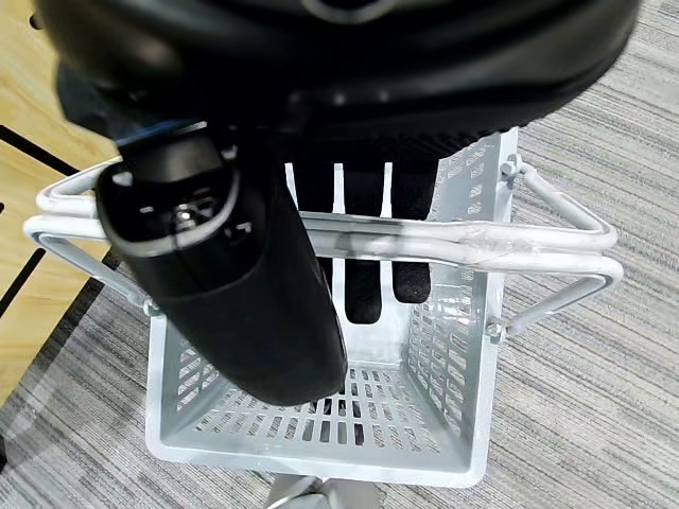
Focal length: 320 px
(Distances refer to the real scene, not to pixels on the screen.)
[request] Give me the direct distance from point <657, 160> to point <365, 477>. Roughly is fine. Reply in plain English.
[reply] 31 inches or so.
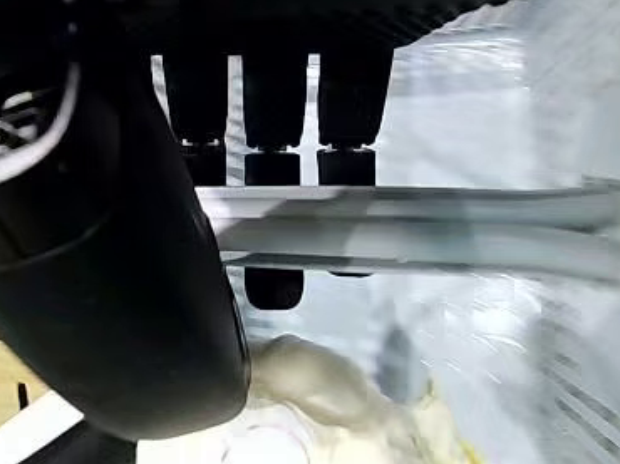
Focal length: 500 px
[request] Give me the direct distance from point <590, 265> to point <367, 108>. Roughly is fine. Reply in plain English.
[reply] 2 inches or so.
